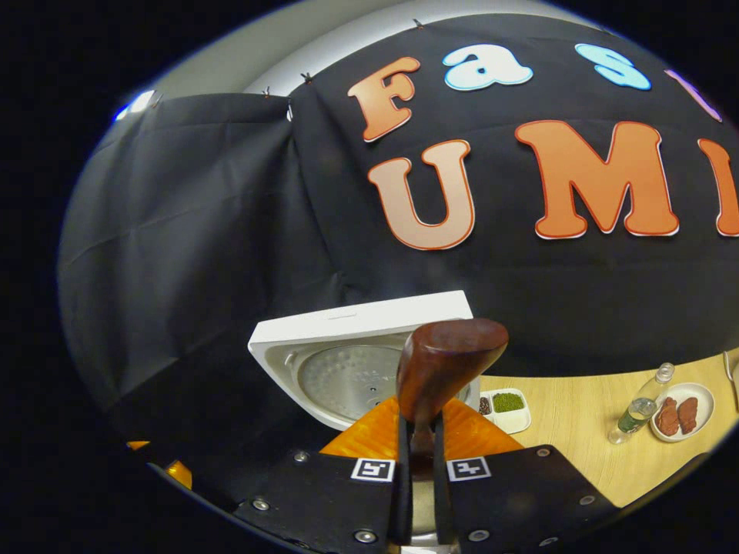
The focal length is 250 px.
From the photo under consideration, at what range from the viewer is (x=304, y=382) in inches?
10.44

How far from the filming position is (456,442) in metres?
0.074

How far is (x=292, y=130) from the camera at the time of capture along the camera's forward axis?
37.17 inches

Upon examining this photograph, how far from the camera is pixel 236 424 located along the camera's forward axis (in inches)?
21.79

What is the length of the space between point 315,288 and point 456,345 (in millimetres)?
906

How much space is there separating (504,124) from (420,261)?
1.719 ft

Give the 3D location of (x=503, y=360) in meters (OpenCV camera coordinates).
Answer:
(0.400, 0.296, 0.637)

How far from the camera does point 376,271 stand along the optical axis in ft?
2.999

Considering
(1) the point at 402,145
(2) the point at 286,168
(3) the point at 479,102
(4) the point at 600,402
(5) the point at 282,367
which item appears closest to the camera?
(5) the point at 282,367

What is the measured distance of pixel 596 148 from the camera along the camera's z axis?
0.297 m

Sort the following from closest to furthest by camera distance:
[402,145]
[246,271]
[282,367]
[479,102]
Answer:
[282,367] < [479,102] < [402,145] < [246,271]

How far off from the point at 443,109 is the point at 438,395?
2.406ft

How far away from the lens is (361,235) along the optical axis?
89.0cm

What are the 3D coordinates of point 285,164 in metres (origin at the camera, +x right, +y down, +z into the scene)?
(-0.383, -0.537, 0.913)

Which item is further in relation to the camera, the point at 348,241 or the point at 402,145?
the point at 348,241

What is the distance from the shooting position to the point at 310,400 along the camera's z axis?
0.282 metres

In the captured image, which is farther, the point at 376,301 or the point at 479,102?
the point at 376,301

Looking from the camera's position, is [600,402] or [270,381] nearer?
[600,402]

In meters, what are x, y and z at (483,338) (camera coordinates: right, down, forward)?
(0.034, 0.021, 0.067)

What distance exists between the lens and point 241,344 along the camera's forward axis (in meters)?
0.662

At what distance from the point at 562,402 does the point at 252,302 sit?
3.013ft

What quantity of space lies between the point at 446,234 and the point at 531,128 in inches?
16.13

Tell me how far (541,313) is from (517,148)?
1.600ft
